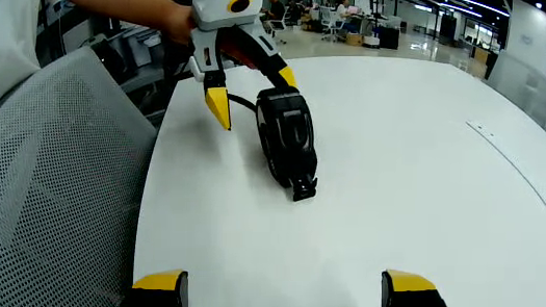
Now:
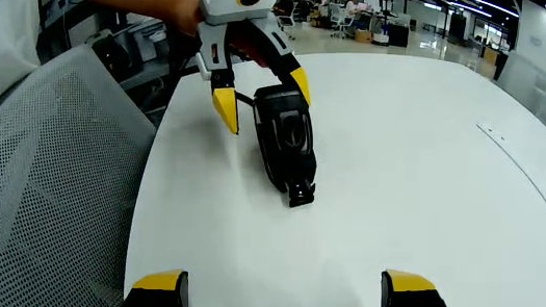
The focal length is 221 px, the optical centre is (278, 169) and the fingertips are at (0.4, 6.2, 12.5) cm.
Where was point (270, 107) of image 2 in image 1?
[274, 107]
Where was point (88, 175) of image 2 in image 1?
[91, 176]
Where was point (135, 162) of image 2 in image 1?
[138, 164]
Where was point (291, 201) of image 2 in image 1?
[295, 195]
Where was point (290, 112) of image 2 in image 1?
[293, 112]
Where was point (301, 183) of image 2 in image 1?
[303, 178]
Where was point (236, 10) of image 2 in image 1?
[226, 17]
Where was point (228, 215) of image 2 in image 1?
[227, 213]
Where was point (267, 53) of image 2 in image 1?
[256, 55]
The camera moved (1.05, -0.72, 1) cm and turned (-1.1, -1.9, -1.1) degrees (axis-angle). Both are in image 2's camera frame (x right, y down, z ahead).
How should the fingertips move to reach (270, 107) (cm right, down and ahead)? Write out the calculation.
Match in image 1: (274, 107)
Lens distortion: small
Corrected for the turn = (274, 107) rotated by (1.1, 1.9, 1.1) degrees = (283, 102)
Parallax in x = 283 − 270 = 13 px
Pixels from centre = 283 − 278 = 5 px
Depth = (focal length × move right − pixels from centre × move ahead) / parallax = (221 × 1.05 − 5 × 1) / 13 = (232.05 − 5) / 13 = 227.05 / 13 = 17.5 cm
Right of the camera = (x − centre x) × depth / focal length = (270 − 278) × 17.5 / 221 = -0.6 cm
Down from the camera = (y − centre y) × depth / focal length = (107 − 169) × 17.5 / 221 = -4.9 cm
Offset = (right, down, depth) − fingertips = (-0.6, -4.9, 17.5) − (0.4, 6.2, 12.5) = (-1.0, -11.1, 5.0) cm
Between the fingers? no
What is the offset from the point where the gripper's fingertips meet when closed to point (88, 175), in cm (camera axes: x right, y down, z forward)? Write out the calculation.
Match in image 1: (91, 176)
Lens distortion: too large to triangulate
Depth by eye ≈ 18.1 cm
Right of the camera ≈ -21.4 cm
Down from the camera ≈ 0.7 cm
Offset = (right, down, depth) − fingertips = (-21.4, 0.7, 18.1) − (0.4, 6.2, 12.5) = (-21.8, -5.5, 5.6) cm
Between the fingers? no
